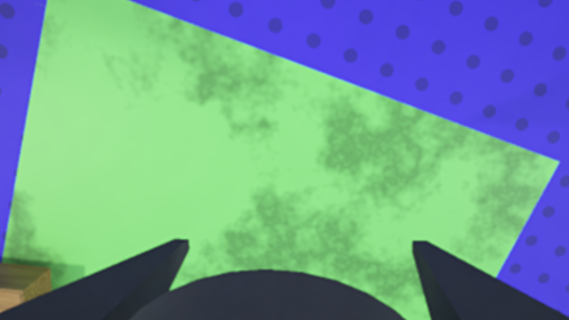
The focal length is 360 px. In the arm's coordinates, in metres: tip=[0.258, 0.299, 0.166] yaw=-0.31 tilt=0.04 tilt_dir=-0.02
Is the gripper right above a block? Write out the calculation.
Block: pixel (0, 288)
Going straight down, the gripper lands at: (307, 155)
Error right in the picture ≈ -0.175 m
Error up in the picture ≈ -0.071 m
Picture right, in the arm's axes = (cos(yaw), sin(yaw)) = (cos(-0.31), sin(-0.31)) = (0.952, -0.305)
Picture up, in the arm's axes = (-sin(yaw), cos(yaw)) = (0.305, 0.952)
Move = error right × picture right + error up × picture up = -0.175 × (0.952, -0.305) + (-0.071) × (0.305, 0.952) = (-0.188, -0.014) m
Goal = tip + move = (0.258, 0.299) + (-0.188, -0.014) = (0.070, 0.285) m
Length of the move = √((-0.188)² + (-0.014)²) = 0.189 m
Lined up (within 0.02 m)? 0.189 ≥ 0.02, so no
